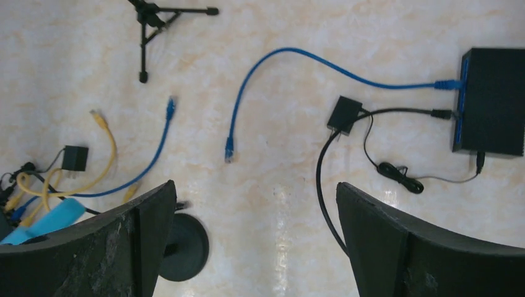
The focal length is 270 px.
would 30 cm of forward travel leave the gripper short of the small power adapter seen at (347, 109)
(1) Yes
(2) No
2
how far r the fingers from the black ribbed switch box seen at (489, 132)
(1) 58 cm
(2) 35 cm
2
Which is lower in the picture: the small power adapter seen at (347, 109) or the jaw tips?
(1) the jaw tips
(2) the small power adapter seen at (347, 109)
1
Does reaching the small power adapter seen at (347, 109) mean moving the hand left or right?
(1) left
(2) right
2
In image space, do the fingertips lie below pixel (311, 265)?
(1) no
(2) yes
1
